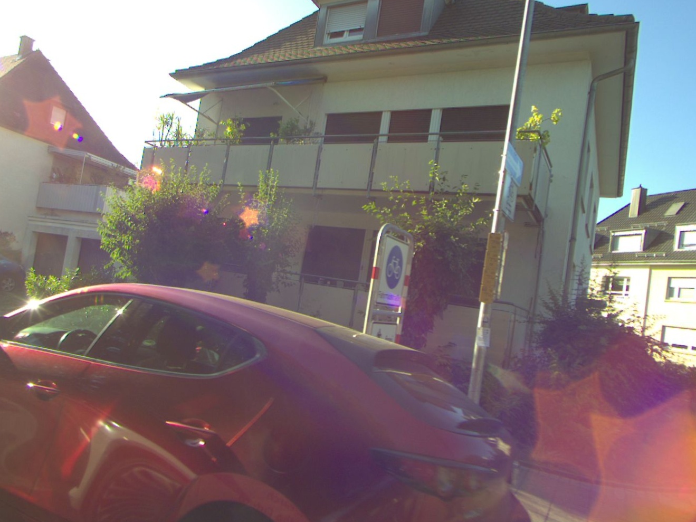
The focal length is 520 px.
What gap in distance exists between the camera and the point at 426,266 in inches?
321

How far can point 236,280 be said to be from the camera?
439 inches

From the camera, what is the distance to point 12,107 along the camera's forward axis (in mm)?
24327

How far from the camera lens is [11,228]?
24113 mm

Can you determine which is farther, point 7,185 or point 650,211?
point 650,211

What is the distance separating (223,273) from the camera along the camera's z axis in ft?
37.1

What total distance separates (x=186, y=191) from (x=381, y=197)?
3786 mm

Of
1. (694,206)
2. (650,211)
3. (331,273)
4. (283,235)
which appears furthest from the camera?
(650,211)

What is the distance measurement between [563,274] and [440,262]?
354 centimetres

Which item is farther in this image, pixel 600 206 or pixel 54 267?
pixel 600 206

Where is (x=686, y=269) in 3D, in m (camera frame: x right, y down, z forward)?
(21.66, 0.55, 35.95)

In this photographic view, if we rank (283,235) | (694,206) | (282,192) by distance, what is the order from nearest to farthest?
(283,235) < (282,192) < (694,206)

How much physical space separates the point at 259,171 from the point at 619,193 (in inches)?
593

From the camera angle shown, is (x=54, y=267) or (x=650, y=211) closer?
(x=54, y=267)

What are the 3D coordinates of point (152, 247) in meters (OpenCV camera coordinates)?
(-3.76, -0.25, 9.67)

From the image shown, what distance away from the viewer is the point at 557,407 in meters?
7.03

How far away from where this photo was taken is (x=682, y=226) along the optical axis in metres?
37.2

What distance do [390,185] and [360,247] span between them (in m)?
2.82

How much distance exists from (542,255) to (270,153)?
5787mm

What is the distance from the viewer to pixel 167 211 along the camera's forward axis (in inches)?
388

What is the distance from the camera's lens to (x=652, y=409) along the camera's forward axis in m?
8.46

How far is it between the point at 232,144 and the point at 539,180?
21.4 feet

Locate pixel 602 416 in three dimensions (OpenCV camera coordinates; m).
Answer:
(3.05, 1.81, 6.60)
